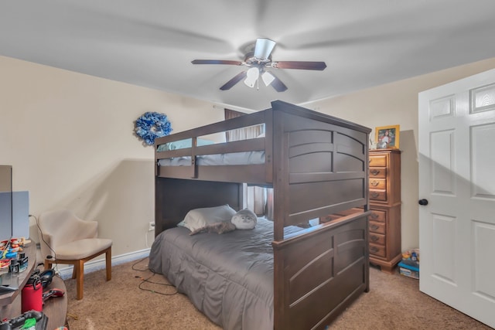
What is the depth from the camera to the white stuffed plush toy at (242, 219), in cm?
253.1
